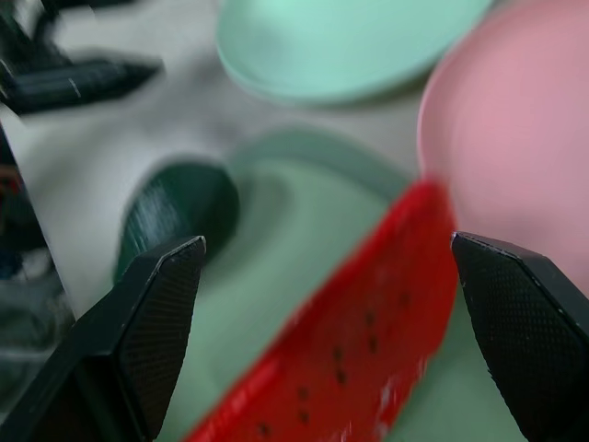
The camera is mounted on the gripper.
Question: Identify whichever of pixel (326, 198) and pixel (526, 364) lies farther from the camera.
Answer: Pixel (326, 198)

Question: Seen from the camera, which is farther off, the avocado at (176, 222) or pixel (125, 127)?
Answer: Pixel (125, 127)

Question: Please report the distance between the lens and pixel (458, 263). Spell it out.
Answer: Ten centimetres

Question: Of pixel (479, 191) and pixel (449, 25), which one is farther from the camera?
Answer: Pixel (449, 25)

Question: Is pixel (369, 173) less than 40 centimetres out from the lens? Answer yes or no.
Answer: Yes

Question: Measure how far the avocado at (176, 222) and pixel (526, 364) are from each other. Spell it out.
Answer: Fifteen centimetres

